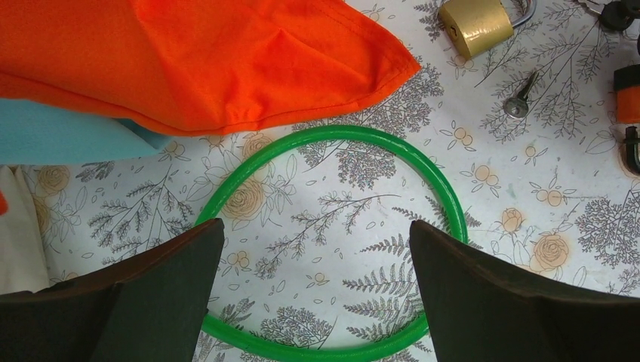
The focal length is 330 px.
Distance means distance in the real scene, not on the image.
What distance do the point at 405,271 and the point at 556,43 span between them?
224 millimetres

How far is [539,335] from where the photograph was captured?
0.062 m

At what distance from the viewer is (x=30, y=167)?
0.272 metres

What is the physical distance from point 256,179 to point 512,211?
0.208 metres

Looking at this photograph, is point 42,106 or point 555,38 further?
point 555,38

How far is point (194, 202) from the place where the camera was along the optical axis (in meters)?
0.267

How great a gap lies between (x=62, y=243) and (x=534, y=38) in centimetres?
42.8

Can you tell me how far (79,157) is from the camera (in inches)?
6.17

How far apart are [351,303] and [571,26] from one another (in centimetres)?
29.0

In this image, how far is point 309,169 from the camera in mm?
265

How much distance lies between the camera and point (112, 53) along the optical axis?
137 millimetres

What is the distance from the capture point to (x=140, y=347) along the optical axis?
0.267 ft

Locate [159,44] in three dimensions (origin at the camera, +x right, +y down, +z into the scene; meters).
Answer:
(-0.107, -0.092, 0.212)

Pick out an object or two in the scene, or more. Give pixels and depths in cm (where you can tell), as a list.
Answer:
- green ring (445,204)
- bare metal key (521,99): 26.1 cm
- brass padlock (478,24): 24.8 cm

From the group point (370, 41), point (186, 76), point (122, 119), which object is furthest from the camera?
point (370, 41)

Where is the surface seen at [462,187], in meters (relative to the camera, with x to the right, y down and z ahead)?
(0.113, 0.002, 0.261)

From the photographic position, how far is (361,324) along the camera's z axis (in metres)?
0.259

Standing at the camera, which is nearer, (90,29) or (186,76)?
(90,29)
